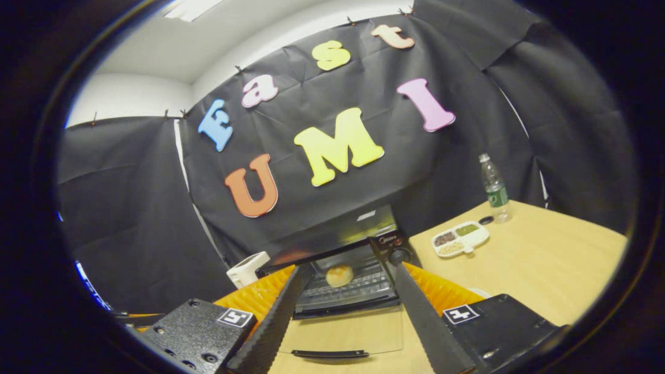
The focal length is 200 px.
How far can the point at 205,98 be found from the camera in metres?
0.99

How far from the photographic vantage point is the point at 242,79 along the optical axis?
3.140 ft

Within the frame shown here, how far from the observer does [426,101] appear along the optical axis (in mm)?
729

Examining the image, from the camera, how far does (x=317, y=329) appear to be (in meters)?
0.34

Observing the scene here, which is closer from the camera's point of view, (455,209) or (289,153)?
(455,209)

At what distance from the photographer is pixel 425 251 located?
0.53 metres

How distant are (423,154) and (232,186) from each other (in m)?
1.00

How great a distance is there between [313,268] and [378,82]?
939mm

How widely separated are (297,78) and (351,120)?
1.447ft

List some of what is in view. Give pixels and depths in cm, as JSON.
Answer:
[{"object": "divided dish", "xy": [459, 238], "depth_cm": 45.9}, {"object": "bottle", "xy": [493, 188], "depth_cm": 39.9}]

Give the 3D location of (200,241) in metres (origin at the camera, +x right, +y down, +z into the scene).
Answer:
(-0.740, 0.333, 0.854)

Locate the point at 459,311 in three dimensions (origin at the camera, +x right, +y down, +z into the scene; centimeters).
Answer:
(5.9, 6.7, 5.8)

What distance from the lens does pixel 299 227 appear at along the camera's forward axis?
2.980 feet

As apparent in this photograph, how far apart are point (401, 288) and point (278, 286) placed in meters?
0.09

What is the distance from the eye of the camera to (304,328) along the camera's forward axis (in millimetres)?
357

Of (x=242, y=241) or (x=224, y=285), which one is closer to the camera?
(x=224, y=285)

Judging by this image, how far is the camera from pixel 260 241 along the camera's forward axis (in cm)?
97.5
